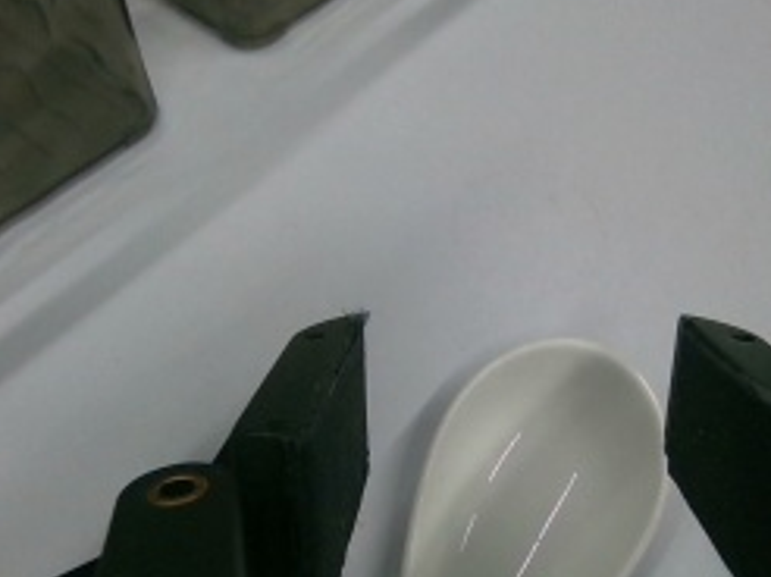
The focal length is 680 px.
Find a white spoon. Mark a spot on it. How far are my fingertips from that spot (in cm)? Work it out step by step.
Where the fingertips would meet: pixel (518, 371), depth: about 11.4 cm
White spoon: pixel (534, 515), depth: about 12.9 cm
Forward = object depth - fingertip depth = 12.9 - 11.4 = 1.5 cm
Right of the fingertips: about 0.4 cm
Down from the fingertips: about 2.8 cm
Total distance = sqrt(forward^2 + right^2 + down^2) = sqrt(1.5^2 + 0.4^2 + 2.8^2) = 3.2 cm
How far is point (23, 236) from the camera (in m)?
0.154
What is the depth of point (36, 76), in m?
0.138
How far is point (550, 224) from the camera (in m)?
0.173
